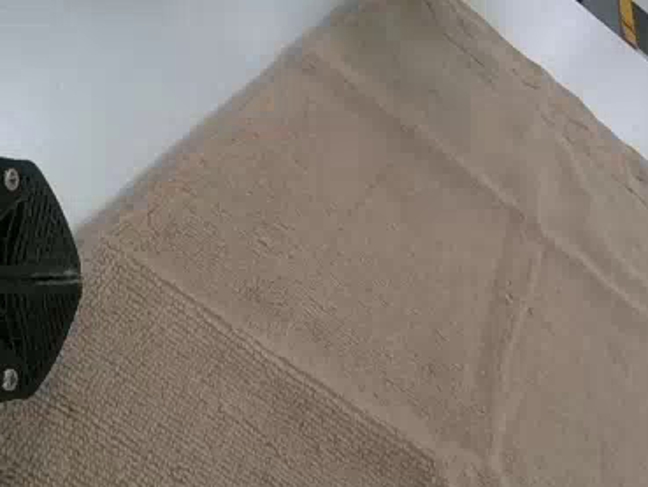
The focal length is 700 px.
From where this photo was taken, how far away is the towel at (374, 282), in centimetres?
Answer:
approx. 29.8 centimetres
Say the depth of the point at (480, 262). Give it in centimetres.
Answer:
approx. 35.6 centimetres
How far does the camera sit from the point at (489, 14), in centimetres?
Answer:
approx. 58.5 centimetres
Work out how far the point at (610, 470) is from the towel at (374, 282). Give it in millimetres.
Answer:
approx. 144 millimetres
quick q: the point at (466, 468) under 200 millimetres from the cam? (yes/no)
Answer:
no
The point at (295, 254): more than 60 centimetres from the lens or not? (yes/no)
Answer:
no
